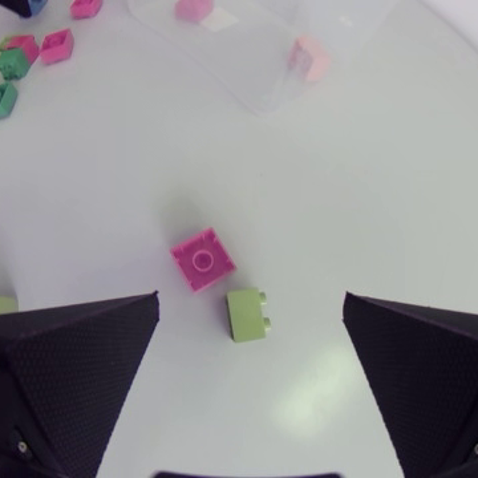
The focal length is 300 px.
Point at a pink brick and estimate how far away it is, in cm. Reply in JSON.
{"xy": [201, 256], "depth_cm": 18.9}
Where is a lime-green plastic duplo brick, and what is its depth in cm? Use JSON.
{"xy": [250, 324], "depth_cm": 17.0}
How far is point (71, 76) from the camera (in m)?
0.235
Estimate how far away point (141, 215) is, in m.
0.210
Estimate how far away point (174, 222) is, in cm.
21.2
